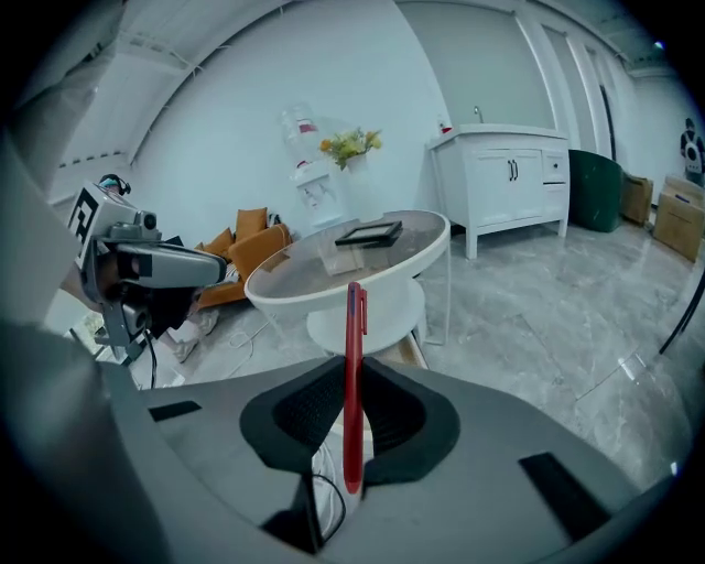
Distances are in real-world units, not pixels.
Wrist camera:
The straight-line distance between the point at 444,172 and the point at 270,311 is 1334 mm.
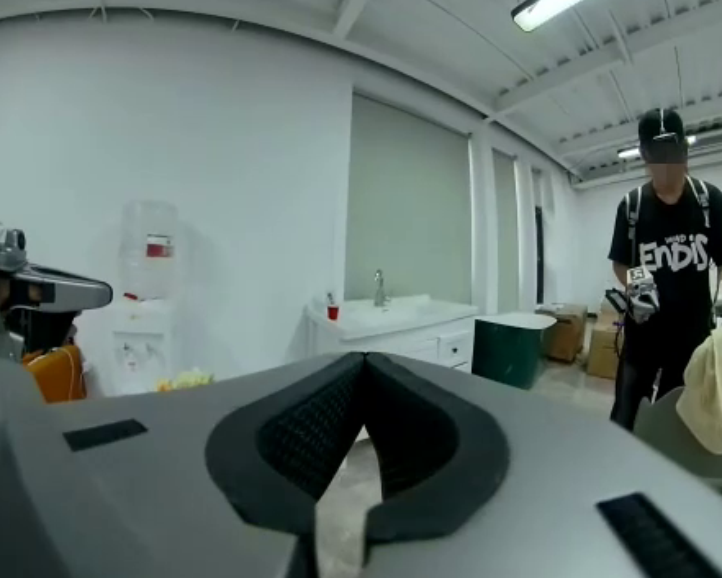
The straight-line distance between the point at 356,22 and the point at 203,192 is 1705 mm.
